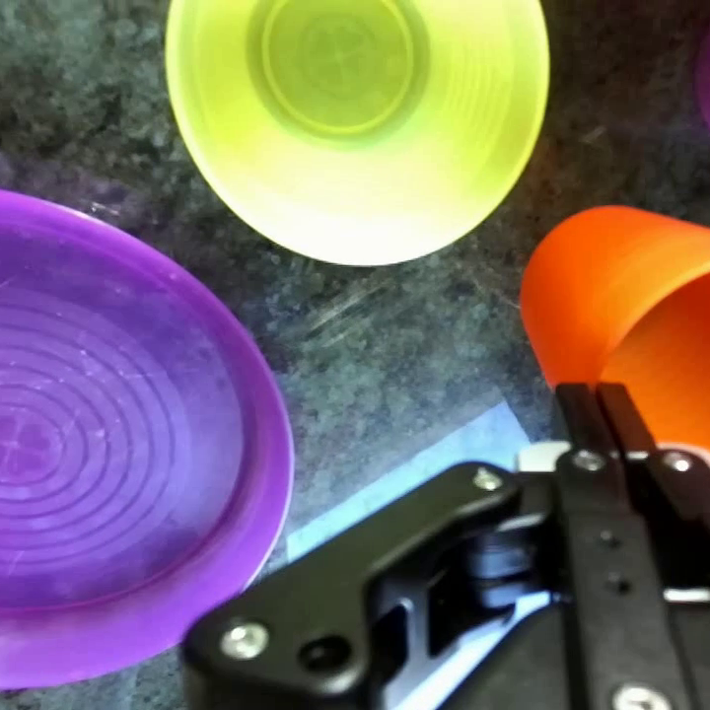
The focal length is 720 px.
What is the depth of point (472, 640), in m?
0.117
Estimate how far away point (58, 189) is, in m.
0.219
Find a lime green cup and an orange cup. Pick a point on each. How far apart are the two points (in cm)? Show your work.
Lime green cup: pixel (360, 105), depth ≈ 22.5 cm
Orange cup: pixel (698, 302), depth ≈ 22.9 cm
Difference across the image ≈ 12.3 cm
Depth difference = 22.9 − 22.5 = 0.4 cm
Distance = √(difference across the image² + depth difference²) = √(12.3² + 0.4²) = 12.3 cm
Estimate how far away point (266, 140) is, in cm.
20.4
